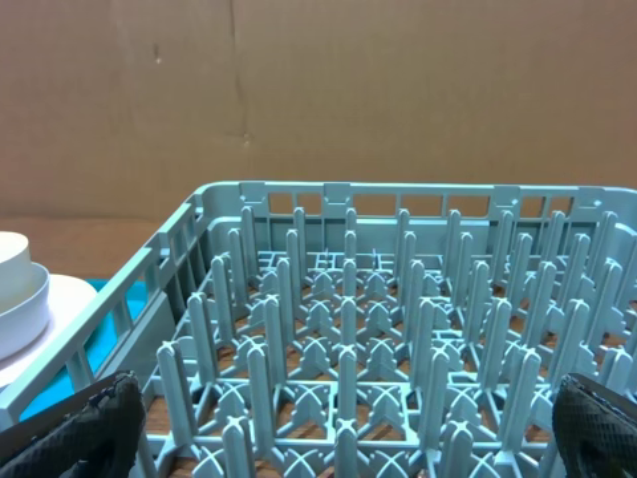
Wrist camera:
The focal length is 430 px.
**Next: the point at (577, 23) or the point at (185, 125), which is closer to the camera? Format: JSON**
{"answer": "point at (577, 23)"}

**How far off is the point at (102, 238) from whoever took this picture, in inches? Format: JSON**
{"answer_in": 24.0}

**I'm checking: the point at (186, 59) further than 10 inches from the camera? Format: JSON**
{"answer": true}

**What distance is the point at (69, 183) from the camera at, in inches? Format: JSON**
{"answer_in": 25.5}

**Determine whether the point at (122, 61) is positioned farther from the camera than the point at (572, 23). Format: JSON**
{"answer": true}

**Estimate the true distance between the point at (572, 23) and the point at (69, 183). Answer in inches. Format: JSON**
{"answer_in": 27.5}

